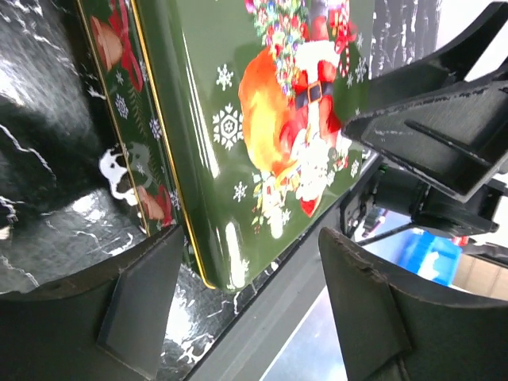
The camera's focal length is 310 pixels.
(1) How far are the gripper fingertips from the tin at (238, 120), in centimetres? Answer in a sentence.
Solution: It measures 5.4 centimetres.
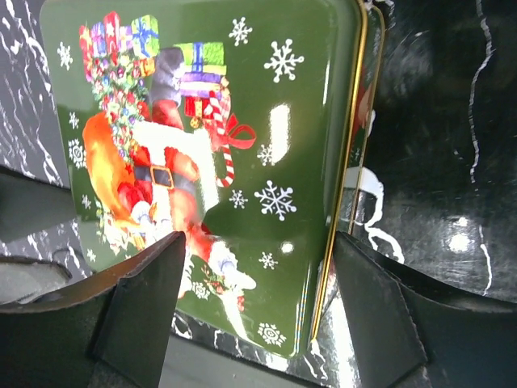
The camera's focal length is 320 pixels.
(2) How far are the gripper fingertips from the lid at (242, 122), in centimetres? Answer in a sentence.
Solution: It measures 5.5 centimetres.
